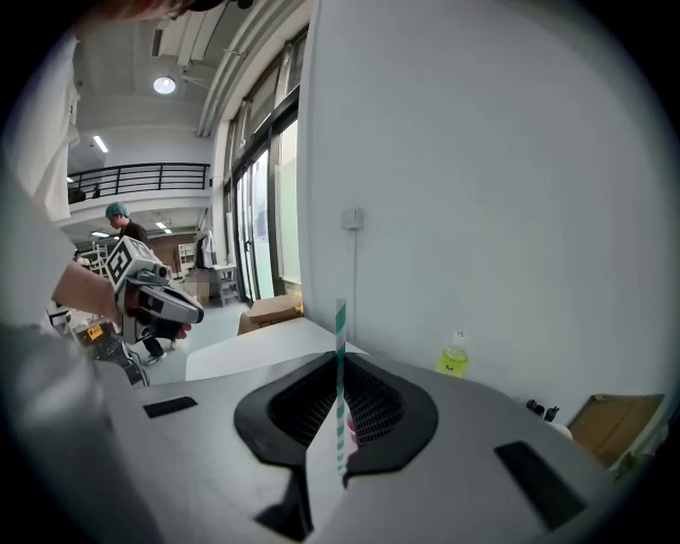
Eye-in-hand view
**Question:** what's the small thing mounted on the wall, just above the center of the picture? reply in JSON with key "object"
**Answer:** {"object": "white wall box with a cable running down"}

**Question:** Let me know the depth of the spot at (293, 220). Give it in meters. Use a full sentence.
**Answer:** The camera sees the spot at (293, 220) at a depth of 1.396 m.

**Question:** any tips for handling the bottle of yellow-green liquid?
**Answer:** keep it upright, grip gently

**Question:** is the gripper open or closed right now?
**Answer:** closed, or nearly so

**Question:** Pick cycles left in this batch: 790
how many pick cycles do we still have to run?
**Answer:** 790 cycles

